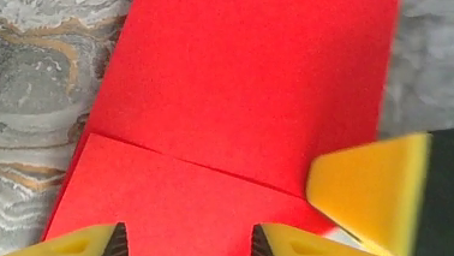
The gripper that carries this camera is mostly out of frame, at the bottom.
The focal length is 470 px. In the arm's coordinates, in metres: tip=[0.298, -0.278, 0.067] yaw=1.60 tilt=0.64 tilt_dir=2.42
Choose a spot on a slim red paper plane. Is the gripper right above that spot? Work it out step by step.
Slim red paper plane: at (246, 71)
Going straight down, the gripper lands at: (111, 193)
Offset right in the picture ≈ 0.045 m
Offset up in the picture ≈ 0.036 m
Picture right, in the arm's axes = (cos(yaw), sin(yaw)) = (cos(1.60), sin(1.60)) = (-0.029, 1.000)
Picture up, in the arm's axes = (-sin(yaw), cos(yaw)) = (-1.000, -0.029)
Move = offset right × picture right + offset up × picture up = 0.045 × (-0.029, 1.000) + 0.036 × (-1.000, -0.029) = (-0.037, 0.044) m
Goal = tip + move = (0.298, -0.278) + (-0.037, 0.044) = (0.261, -0.234) m
Distance to move = √((-0.037)² + 0.044²) = 0.057 m
Lined up (within 0.02 m)? 0.057 ≥ 0.02, so no
